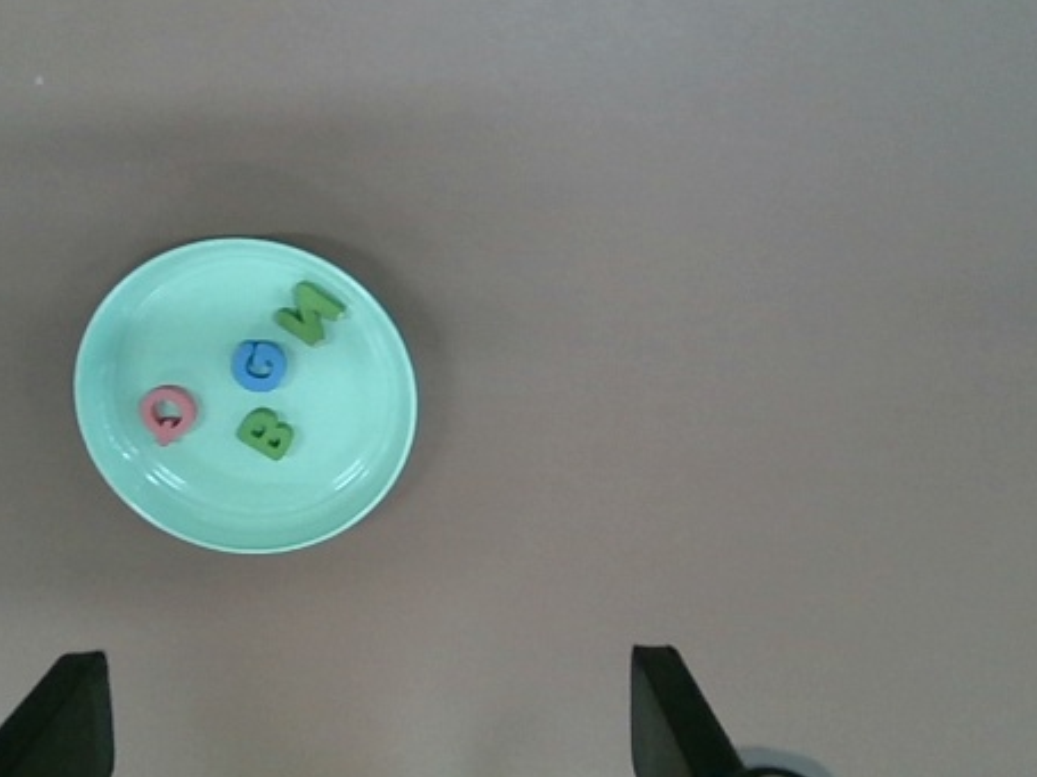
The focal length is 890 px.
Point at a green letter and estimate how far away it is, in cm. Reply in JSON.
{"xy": [320, 306], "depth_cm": 51.3}
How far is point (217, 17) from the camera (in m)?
0.471
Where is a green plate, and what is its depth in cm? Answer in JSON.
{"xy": [274, 470], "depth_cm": 55.2}
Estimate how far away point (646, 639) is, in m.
0.599
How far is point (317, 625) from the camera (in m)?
0.593
